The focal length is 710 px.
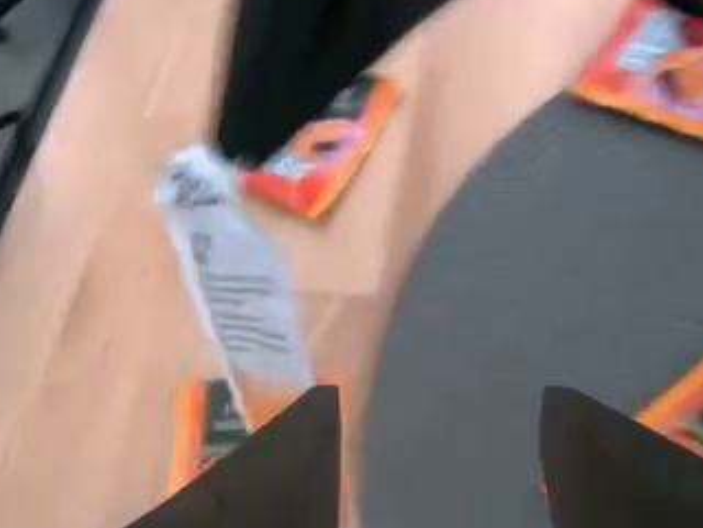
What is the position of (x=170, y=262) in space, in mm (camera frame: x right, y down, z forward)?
(-77, 0, 309)

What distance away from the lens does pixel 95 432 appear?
281mm

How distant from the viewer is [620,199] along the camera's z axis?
0.259m

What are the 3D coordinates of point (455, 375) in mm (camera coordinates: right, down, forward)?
(37, 39, 247)

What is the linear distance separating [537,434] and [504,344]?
0.034 metres

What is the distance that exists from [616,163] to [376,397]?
0.411 ft

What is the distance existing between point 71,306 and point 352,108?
0.150 m

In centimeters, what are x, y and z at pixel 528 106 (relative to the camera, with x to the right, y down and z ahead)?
(7.3, -6.4, 29.3)

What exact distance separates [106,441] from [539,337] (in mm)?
169

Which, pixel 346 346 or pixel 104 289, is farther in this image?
pixel 104 289

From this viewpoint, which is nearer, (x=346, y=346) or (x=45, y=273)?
(x=346, y=346)

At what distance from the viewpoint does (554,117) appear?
0.933 ft

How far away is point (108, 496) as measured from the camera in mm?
266

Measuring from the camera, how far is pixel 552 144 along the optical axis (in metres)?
0.279

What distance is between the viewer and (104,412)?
284 millimetres

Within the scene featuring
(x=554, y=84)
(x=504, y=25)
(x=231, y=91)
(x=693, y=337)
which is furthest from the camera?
(x=504, y=25)

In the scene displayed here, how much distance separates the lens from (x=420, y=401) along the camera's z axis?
0.808 feet

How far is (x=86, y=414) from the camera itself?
0.286 meters

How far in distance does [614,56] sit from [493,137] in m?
0.058

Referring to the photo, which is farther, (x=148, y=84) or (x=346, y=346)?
(x=148, y=84)

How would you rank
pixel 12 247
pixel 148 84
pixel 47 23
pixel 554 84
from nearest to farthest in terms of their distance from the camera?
pixel 554 84
pixel 12 247
pixel 148 84
pixel 47 23

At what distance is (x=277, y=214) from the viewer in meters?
0.305

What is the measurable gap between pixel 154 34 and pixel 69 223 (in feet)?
0.380
